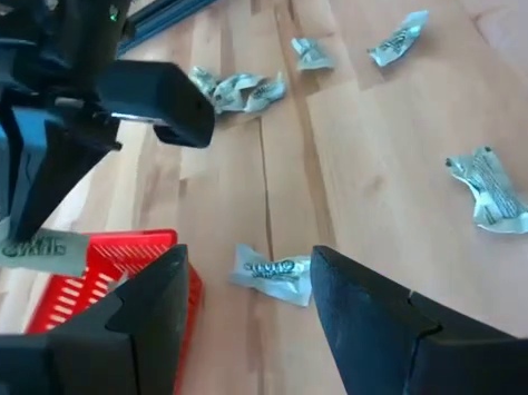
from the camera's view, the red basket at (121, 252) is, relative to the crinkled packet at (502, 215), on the left.
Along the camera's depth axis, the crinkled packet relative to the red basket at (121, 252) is closer.
